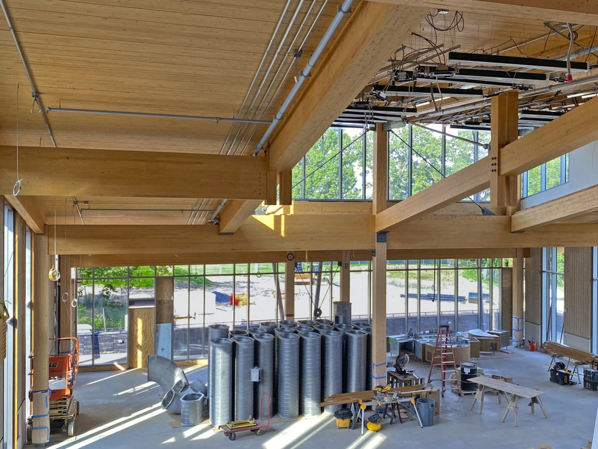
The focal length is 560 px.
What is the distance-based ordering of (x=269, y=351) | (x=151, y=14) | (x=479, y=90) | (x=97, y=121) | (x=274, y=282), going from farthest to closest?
(x=274, y=282)
(x=269, y=351)
(x=479, y=90)
(x=97, y=121)
(x=151, y=14)

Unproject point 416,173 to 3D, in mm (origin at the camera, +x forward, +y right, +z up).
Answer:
(19062, 4017, 1755)

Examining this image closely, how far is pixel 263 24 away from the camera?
14.8 ft

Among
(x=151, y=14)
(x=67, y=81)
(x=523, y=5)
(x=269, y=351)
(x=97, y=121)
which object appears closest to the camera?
(x=523, y=5)

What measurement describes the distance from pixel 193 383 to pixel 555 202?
9.44 meters

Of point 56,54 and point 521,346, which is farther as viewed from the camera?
point 521,346

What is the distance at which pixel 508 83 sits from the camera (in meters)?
7.33

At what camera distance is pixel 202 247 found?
11.5 meters

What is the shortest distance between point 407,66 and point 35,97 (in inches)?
176

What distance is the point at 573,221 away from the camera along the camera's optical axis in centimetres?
1453

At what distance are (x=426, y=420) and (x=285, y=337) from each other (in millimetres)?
3438

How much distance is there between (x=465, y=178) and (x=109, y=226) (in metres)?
6.90

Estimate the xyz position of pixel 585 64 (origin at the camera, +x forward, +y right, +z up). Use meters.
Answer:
(6.61, 3.39, 1.90)

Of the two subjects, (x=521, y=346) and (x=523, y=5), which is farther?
(x=521, y=346)

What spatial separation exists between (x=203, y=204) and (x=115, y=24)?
6570mm

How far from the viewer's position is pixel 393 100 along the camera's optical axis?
10025 mm

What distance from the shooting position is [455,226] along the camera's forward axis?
13.6 meters

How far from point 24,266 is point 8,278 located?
1.74 m

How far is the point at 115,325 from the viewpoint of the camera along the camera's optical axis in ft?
57.1

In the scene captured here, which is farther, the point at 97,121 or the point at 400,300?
the point at 400,300

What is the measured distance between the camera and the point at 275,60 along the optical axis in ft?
17.2

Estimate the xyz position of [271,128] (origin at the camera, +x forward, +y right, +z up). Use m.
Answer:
(6.72, -0.33, 1.15)

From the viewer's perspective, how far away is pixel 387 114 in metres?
9.45
